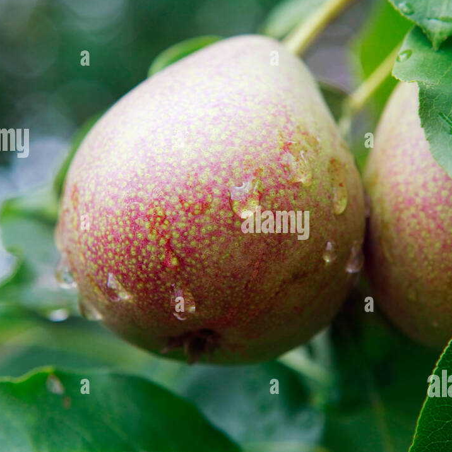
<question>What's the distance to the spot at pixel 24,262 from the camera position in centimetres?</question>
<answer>27.4 centimeters</answer>
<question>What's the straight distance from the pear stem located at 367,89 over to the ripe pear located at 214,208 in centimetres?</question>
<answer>7.4 centimeters</answer>
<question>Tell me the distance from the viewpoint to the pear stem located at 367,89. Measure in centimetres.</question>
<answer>25.7 centimeters</answer>
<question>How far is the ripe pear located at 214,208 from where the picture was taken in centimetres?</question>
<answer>19.9 centimeters</answer>
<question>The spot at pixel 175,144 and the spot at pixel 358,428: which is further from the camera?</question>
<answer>the spot at pixel 358,428</answer>
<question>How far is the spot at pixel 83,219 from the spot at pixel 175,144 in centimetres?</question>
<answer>2.5 centimeters</answer>
